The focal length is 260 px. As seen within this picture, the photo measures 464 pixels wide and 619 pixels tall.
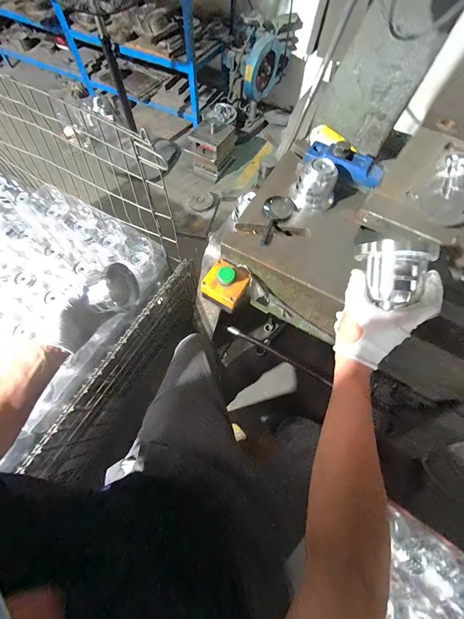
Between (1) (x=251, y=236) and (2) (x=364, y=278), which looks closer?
(2) (x=364, y=278)

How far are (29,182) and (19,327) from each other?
0.56 meters

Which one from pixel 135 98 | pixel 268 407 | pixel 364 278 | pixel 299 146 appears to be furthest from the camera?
pixel 135 98

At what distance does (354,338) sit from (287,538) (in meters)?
0.29

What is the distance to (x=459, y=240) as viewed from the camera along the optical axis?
43.0cm

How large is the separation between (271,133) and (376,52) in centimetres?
145.1

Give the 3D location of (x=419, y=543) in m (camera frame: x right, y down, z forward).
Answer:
(0.427, 0.529, 0.651)

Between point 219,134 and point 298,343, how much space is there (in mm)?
1199

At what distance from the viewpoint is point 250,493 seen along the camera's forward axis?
459 mm

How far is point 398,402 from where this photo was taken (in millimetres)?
843

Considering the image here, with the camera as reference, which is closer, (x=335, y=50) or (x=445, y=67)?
(x=335, y=50)

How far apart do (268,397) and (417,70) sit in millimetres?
1059

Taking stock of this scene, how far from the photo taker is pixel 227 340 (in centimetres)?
119.2

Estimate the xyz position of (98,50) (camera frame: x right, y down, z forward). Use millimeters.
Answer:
(-915, -1782, 1572)

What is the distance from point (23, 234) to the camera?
718 millimetres

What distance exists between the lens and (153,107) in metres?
1.62

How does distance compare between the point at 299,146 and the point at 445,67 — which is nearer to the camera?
the point at 299,146

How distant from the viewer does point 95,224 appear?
747mm

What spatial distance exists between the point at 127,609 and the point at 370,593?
0.31 meters

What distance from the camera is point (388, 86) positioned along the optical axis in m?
0.46

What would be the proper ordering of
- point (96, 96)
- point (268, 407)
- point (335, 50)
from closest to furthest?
point (335, 50) < point (268, 407) < point (96, 96)

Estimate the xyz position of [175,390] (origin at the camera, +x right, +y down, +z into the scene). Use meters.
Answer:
(-0.133, 0.184, 0.616)

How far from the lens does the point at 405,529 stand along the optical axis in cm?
67.5
